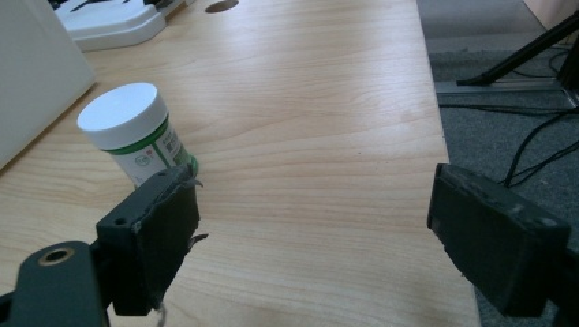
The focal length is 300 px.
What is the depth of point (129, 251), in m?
0.064
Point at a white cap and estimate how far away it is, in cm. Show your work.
Location: (123, 115)
Edges: (87, 134), (160, 97)
Apparent span = √((160 - 87)² + (134 - 97)²) = 82 px
True span ≈ 3.6 cm
Distance from the camera = focal length · true span / apparent span = 300 · 3.6 / 82 = 13.2 cm
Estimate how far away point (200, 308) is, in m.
0.120
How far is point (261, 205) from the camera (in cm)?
15.1
